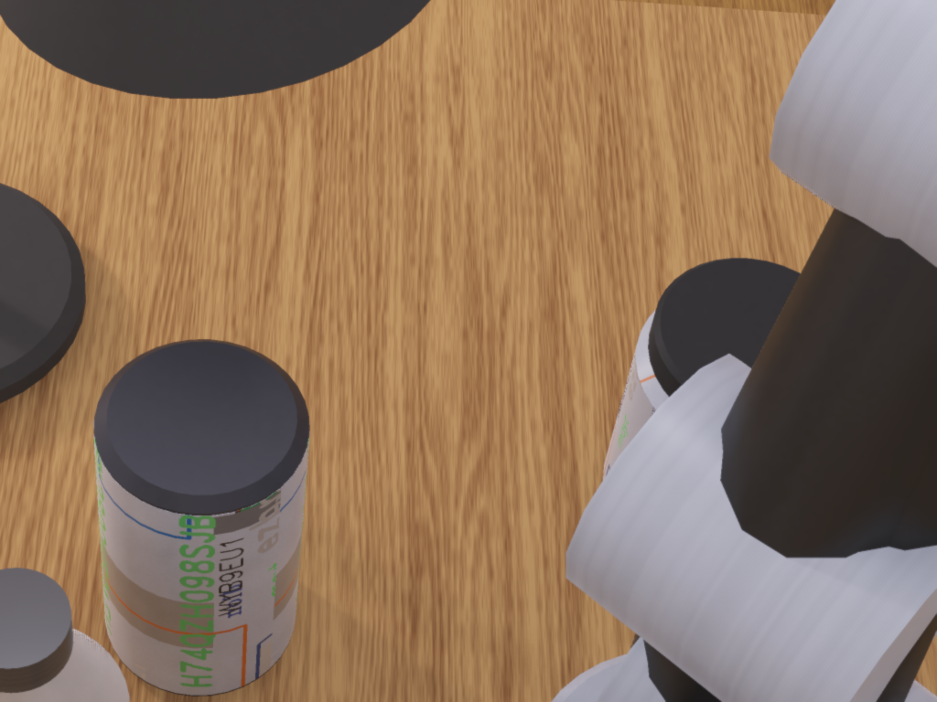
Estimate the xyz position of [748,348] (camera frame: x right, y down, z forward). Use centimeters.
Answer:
(9.4, -0.1, 72.1)

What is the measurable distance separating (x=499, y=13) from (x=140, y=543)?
37.9 cm

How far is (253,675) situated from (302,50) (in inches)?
9.17

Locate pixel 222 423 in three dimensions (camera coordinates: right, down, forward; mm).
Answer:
(-75, 22, 653)

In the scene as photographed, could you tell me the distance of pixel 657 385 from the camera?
728 millimetres

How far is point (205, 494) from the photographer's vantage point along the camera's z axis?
63.7cm

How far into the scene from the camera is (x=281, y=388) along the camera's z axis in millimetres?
664

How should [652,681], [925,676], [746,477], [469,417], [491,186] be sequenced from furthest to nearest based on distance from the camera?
[491,186], [469,417], [925,676], [652,681], [746,477]

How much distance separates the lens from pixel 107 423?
25.55 inches

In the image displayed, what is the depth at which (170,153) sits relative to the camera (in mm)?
882

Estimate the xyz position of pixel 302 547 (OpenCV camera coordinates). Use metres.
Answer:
(-0.060, 0.071, 0.772)

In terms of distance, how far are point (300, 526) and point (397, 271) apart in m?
0.189

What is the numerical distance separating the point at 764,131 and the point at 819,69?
44.8cm

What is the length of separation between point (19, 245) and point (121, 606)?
0.599 feet

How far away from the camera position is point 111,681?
0.589m

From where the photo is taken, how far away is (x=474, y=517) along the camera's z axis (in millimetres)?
788

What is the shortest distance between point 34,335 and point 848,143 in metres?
0.400

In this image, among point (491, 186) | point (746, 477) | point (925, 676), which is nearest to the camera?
point (746, 477)

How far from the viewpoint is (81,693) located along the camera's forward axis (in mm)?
572

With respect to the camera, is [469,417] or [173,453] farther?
[469,417]

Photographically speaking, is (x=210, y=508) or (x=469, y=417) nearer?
(x=210, y=508)

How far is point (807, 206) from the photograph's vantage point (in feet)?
2.955
